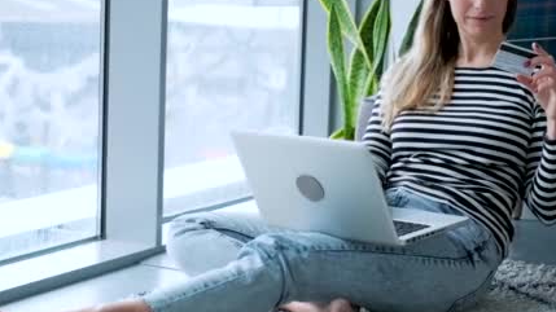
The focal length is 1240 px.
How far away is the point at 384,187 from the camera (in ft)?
8.36

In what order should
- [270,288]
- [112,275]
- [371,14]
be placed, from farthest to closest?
[371,14] → [112,275] → [270,288]

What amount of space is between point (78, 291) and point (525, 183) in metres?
1.00

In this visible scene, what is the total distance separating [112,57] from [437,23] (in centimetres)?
95

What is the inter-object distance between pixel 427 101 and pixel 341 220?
17.0 inches

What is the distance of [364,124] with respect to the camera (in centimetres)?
286

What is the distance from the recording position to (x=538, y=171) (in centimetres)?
241

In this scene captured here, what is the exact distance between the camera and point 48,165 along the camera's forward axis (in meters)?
3.07

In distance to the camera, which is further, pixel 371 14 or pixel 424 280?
pixel 371 14

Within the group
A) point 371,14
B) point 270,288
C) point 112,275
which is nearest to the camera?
point 270,288

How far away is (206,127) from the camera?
12.5ft

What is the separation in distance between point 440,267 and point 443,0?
2.00ft

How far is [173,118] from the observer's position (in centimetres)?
363

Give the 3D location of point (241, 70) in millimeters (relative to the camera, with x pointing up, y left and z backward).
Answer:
(276, 117, -3984)

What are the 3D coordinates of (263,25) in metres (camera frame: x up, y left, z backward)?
(0.43, 0.05, -4.09)

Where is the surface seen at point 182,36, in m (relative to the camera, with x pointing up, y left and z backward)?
(0.35, 0.28, -3.64)

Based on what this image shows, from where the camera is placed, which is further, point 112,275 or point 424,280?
point 112,275

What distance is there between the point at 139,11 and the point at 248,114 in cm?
100

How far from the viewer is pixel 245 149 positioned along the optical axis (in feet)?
7.45

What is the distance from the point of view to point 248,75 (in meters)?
4.03

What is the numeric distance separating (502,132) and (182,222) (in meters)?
0.66

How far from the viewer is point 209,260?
237 cm

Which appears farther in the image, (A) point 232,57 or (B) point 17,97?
(A) point 232,57
